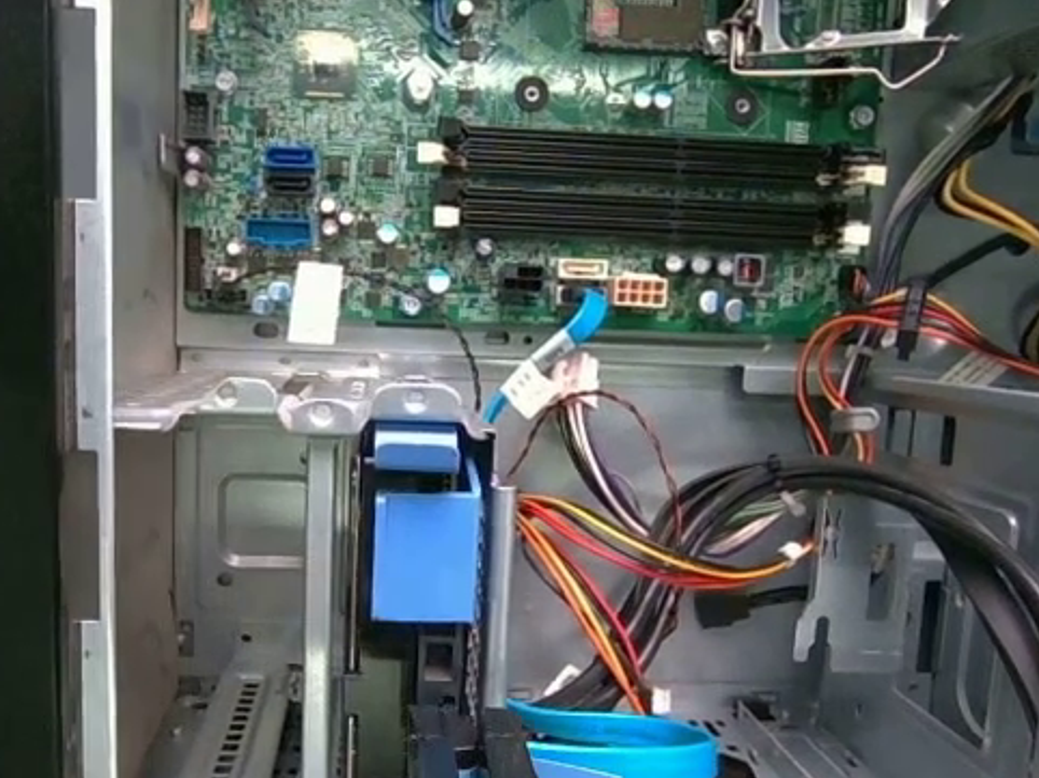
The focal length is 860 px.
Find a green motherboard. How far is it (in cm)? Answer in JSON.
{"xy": [458, 93], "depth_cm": 29.6}
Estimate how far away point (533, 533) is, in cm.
27.7
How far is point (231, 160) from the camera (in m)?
0.295
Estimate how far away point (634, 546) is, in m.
0.257
